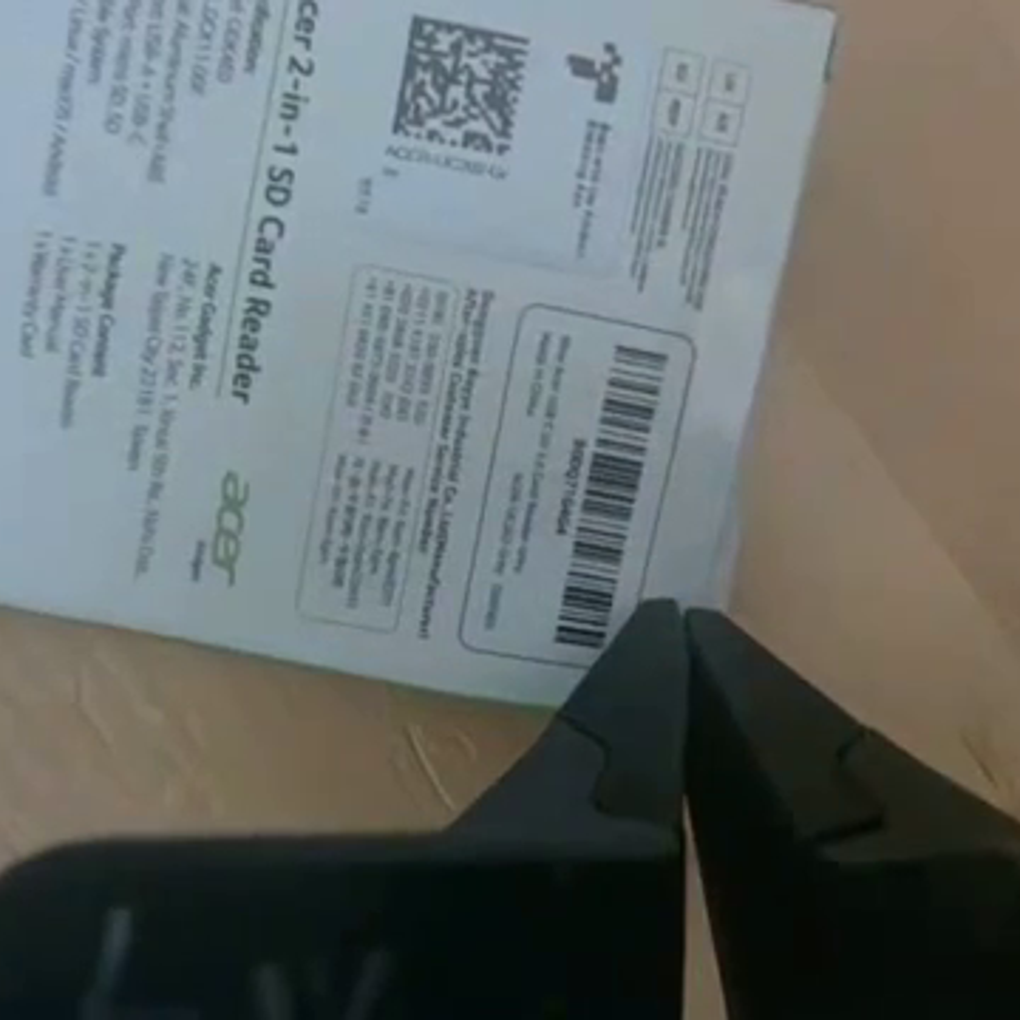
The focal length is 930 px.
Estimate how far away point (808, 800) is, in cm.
6.2
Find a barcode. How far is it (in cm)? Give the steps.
Pixel: (641, 366)
Opposite edges: (577, 647), (642, 351)
Size in the image = sqrt((642 - 577)^2 + (647 - 351)^2) = 303 px
Real size: about 3.3 cm
Depth = focal length * real size / size in the image = 930 * 3.3 / 303 = 10.1 cm
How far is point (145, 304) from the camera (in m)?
0.098
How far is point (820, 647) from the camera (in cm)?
11.8
